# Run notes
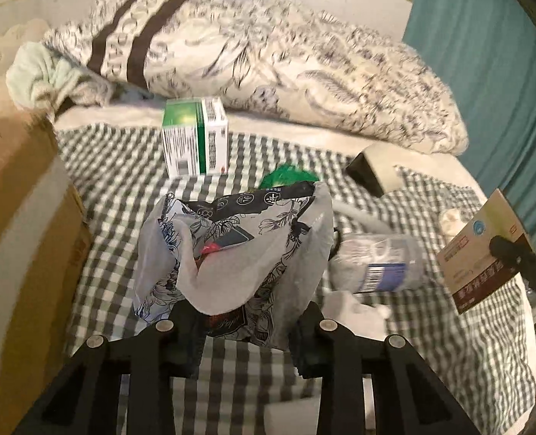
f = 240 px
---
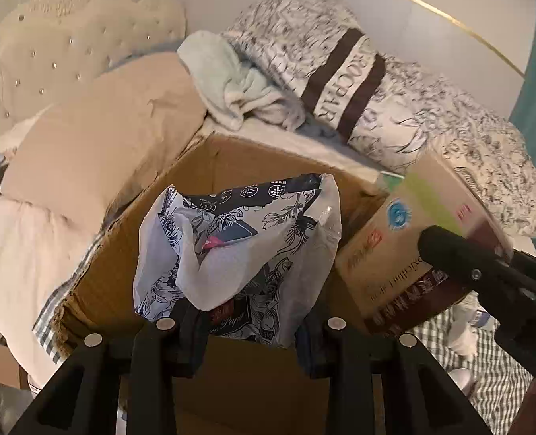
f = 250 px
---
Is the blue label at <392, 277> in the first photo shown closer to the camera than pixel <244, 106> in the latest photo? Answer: yes
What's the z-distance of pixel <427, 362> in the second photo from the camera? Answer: 5.4 cm
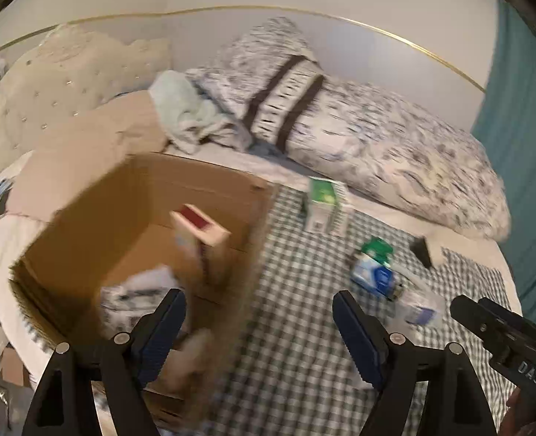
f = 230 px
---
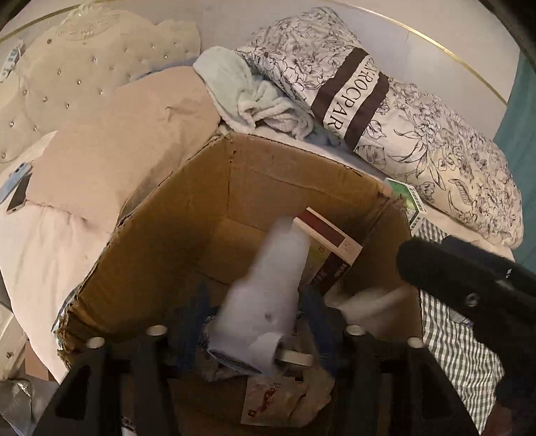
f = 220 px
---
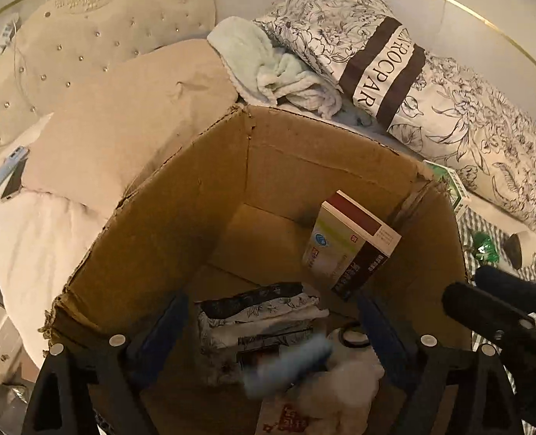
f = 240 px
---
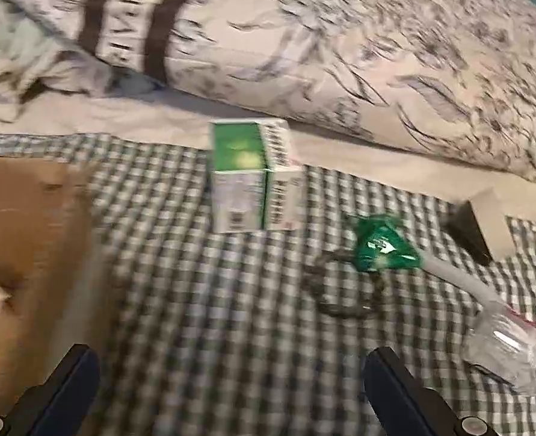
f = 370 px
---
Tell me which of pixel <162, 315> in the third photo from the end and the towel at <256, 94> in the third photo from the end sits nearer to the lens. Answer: pixel <162, 315> in the third photo from the end
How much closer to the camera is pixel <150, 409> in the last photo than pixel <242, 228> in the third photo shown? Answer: 10.4 cm
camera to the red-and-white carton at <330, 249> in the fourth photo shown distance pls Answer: 19.5 cm
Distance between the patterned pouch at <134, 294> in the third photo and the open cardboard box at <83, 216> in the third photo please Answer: 11.9 cm
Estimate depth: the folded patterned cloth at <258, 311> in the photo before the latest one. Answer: 19.4 cm
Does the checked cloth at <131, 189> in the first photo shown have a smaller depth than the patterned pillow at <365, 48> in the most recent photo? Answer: yes
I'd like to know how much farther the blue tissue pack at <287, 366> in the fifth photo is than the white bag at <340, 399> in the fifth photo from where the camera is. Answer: 3.0 cm
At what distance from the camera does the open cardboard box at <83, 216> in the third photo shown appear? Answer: 21.4 cm
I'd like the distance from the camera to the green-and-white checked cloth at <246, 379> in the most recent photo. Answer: 25.2 cm
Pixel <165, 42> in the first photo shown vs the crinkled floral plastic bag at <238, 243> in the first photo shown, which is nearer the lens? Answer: the crinkled floral plastic bag at <238, 243> in the first photo shown
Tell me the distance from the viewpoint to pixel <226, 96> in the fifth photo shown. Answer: 46.6 cm
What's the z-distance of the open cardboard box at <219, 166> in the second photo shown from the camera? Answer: 29.3 cm
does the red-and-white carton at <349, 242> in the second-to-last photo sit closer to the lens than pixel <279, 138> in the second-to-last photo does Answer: yes
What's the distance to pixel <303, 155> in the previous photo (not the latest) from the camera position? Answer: 23.8 cm
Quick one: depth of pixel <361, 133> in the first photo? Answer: 45.7 cm
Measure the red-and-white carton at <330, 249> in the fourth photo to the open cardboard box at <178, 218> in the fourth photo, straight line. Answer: 14.6 cm
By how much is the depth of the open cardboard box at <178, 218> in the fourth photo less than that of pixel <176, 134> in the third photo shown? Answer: 37.0 cm
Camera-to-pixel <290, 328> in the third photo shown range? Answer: 28.1 cm
